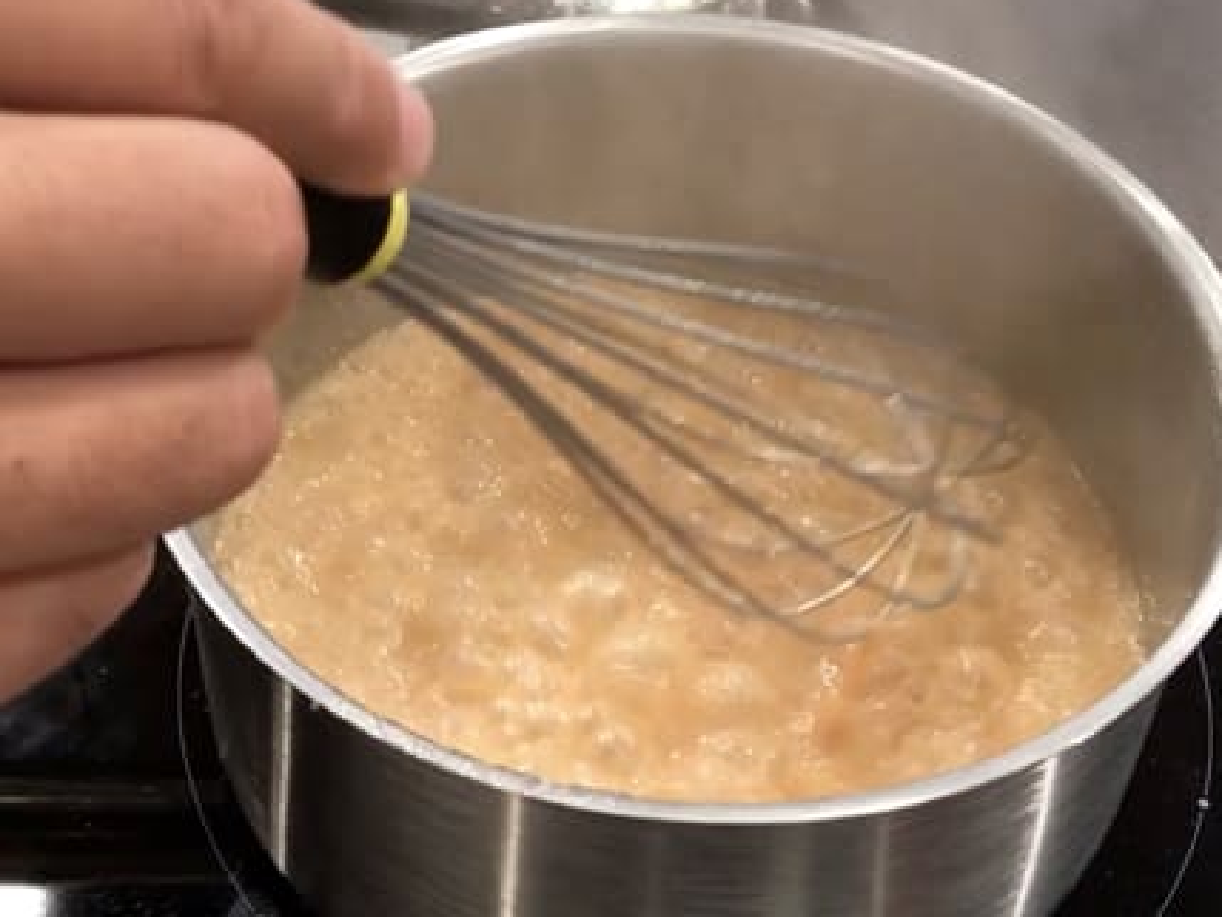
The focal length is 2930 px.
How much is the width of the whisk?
5.1 cm
